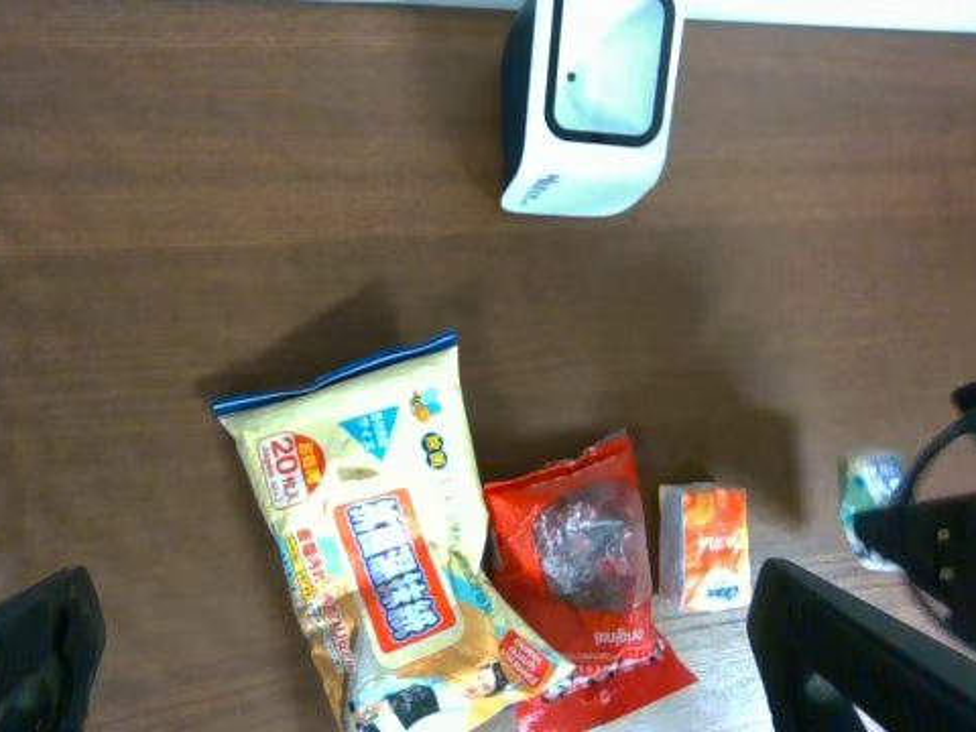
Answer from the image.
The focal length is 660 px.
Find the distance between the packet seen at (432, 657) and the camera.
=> 34.0 cm
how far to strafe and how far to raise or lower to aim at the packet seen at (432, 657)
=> 0.1 cm to the right; 21.2 cm down
